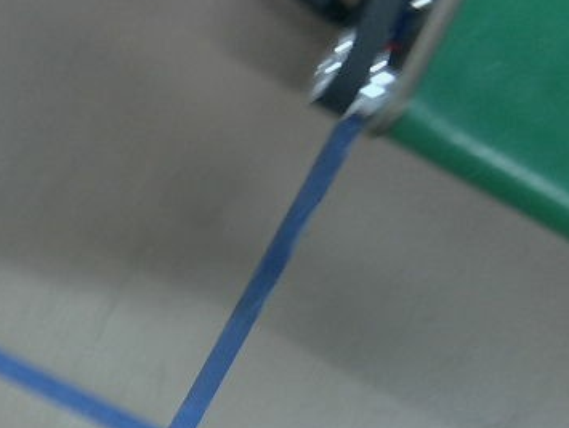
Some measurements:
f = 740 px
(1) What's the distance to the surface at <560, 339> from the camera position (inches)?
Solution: Approximately 13 in.
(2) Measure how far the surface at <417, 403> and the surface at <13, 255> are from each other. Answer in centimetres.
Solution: Approximately 18 cm.
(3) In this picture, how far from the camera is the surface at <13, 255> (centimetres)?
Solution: Approximately 29 cm.
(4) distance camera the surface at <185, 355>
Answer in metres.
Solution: Approximately 0.30 m.
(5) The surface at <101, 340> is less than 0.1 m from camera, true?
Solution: No.
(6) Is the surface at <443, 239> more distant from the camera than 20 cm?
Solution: Yes.
